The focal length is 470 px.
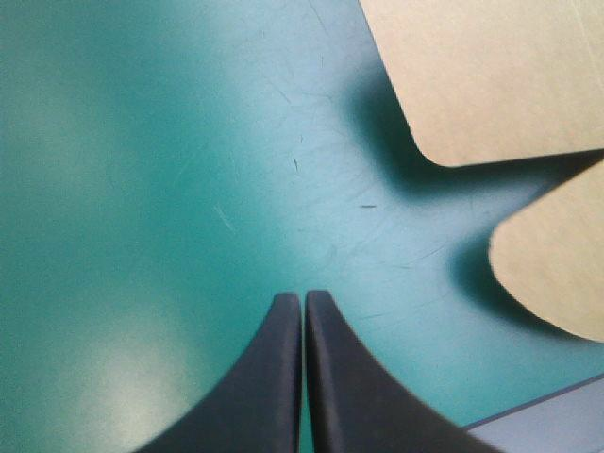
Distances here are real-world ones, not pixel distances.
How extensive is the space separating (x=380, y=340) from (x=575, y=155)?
15.5 centimetres

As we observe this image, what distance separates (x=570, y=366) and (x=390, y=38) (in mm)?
195

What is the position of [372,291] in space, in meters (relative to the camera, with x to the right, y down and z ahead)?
(0.042, 0.050, 0.265)

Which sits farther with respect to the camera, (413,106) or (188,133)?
(188,133)

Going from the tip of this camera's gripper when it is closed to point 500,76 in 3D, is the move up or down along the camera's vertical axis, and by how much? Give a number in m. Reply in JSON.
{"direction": "up", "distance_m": 0.090}

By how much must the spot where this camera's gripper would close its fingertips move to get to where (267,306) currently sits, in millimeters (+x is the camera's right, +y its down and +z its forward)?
(-19, 28, 147)

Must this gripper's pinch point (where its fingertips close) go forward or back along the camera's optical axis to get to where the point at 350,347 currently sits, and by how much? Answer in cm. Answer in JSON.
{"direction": "back", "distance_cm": 3.2}

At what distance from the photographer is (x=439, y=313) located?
0.852 ft

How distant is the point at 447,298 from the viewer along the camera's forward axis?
26.1cm

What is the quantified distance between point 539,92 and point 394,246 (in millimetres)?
108

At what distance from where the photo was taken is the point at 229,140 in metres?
0.29

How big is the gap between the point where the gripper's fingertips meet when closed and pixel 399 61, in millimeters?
145

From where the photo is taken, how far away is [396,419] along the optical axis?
0.07 metres

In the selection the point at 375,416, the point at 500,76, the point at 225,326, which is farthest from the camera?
the point at 225,326

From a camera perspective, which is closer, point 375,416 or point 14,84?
point 375,416

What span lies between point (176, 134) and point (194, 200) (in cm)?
4.5

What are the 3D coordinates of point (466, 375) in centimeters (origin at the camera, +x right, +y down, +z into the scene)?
(9.0, 9.2, 25.2)

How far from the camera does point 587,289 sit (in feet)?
0.76

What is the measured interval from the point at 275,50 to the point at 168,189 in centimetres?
11.2

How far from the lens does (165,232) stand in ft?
0.92

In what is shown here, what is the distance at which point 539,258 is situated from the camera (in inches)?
9.15

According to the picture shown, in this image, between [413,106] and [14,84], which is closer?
[413,106]

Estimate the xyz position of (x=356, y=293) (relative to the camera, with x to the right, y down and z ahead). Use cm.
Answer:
(3.3, 5.2, 26.5)

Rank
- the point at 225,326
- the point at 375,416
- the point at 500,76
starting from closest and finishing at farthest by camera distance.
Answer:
the point at 375,416
the point at 500,76
the point at 225,326

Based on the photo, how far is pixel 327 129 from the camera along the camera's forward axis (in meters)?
0.29

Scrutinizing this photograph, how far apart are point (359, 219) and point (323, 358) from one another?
19.4cm

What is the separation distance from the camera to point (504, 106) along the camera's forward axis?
219mm
